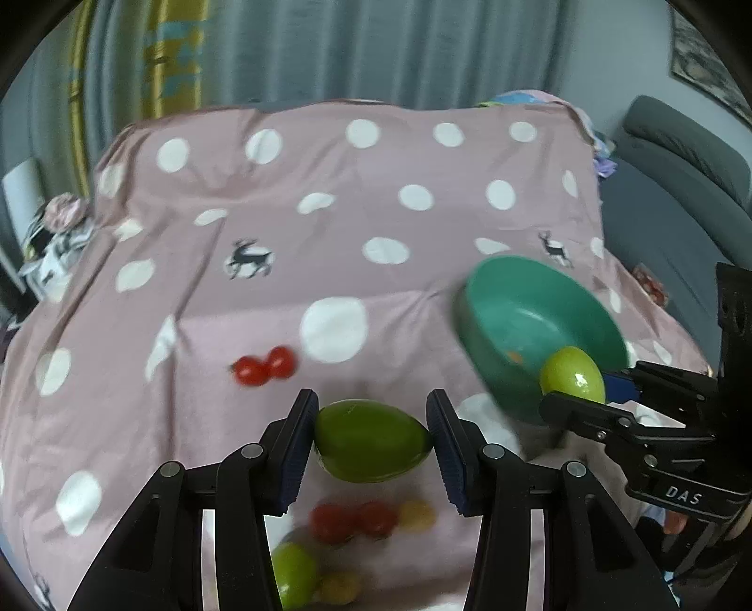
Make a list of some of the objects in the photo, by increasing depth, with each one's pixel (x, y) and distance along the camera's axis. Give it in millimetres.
red tomato: [333, 524], 154 mm
red tomato: [376, 519], 161 mm
red tomato: [247, 370], 234 mm
red tomato: [281, 361], 246 mm
green bowl: [512, 313], 345 mm

